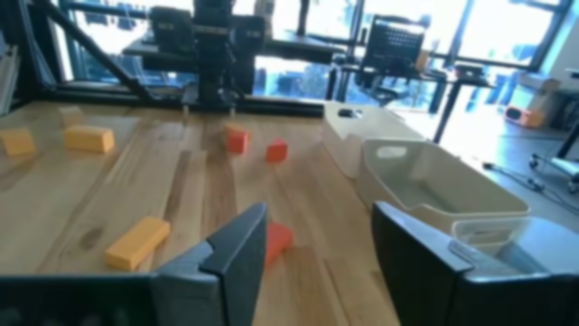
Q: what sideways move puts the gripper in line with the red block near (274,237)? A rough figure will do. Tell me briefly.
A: 0.03 m left, more or less.
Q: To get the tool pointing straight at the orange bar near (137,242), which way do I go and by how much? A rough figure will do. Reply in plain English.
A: Needs 0.17 m left and 0.12 m down to point at the orange bar near (137,242).
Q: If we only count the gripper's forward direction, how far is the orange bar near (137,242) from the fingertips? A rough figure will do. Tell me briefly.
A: The orange bar near (137,242): 0.15 m.
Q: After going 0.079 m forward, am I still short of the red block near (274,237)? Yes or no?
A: yes
